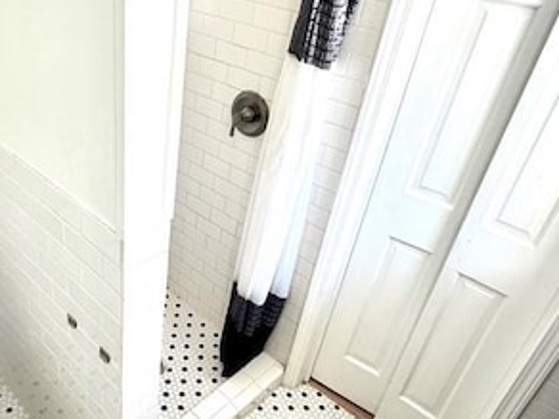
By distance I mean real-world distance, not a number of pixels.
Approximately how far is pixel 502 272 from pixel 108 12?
1225 millimetres

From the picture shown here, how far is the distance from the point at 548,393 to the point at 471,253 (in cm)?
41

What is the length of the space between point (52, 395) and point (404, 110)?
1.34 m

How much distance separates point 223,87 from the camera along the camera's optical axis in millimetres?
1658

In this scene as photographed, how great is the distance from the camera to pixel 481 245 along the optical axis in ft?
4.65

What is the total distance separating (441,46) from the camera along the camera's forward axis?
1290mm

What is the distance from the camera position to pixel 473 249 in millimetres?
1432

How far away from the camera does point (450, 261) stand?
4.85ft

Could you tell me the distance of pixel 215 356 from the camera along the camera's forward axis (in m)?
2.02

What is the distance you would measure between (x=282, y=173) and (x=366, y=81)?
352 millimetres

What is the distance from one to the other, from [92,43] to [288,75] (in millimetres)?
723

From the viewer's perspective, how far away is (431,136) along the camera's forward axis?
4.58 ft

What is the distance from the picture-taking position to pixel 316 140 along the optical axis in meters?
1.45

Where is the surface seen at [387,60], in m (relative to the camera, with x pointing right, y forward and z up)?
(0.26, 1.31, 0.39)

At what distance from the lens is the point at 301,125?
141 centimetres

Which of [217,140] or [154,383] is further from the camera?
[217,140]

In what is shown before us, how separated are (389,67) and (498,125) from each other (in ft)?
1.00

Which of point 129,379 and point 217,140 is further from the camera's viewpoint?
point 217,140

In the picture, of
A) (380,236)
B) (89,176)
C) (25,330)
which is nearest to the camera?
(89,176)

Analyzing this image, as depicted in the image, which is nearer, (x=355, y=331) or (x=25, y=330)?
(x=25, y=330)

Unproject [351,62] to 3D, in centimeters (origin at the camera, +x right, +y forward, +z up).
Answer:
(18, 138, 42)

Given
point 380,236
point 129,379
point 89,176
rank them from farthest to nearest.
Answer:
point 380,236 > point 129,379 > point 89,176

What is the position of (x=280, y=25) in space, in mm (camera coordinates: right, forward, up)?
(-16, 1445, 561)
